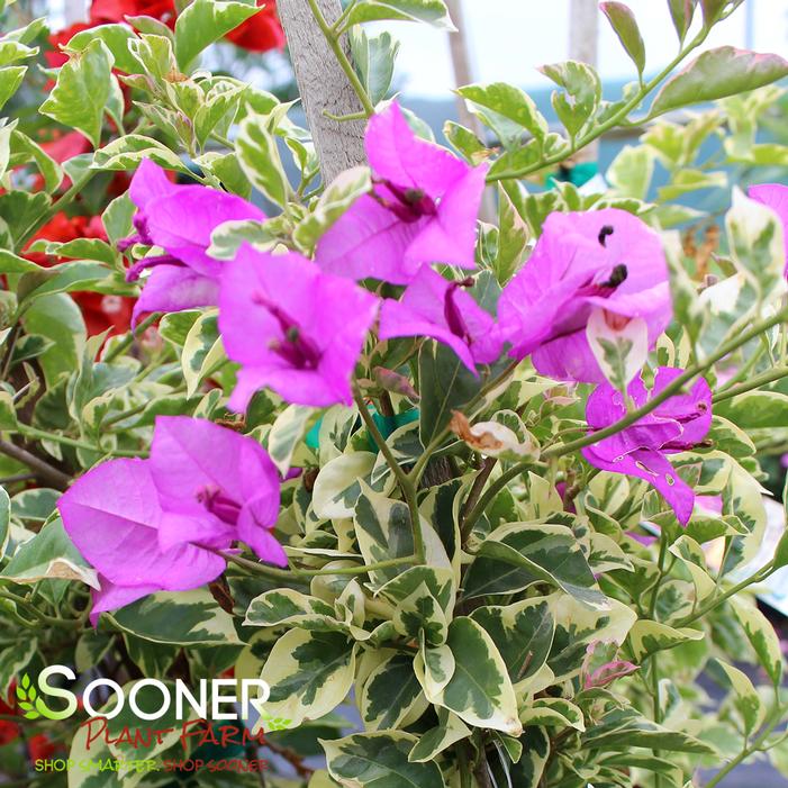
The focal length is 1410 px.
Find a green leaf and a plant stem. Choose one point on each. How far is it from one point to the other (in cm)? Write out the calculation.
Green leaf: at (532, 563), depth ≈ 46.3 cm
Plant stem: at (608, 123), depth ≈ 51.1 cm
Gap across the image ≈ 15.7 cm
Depth gap = 51.1 - 46.3 = 4.8 cm
Distance = √(gap across the image² + depth gap²) = √(15.7² + 4.8²) = 16.4 cm
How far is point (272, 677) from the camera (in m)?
0.48
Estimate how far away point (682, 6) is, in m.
0.48
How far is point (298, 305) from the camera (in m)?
0.39
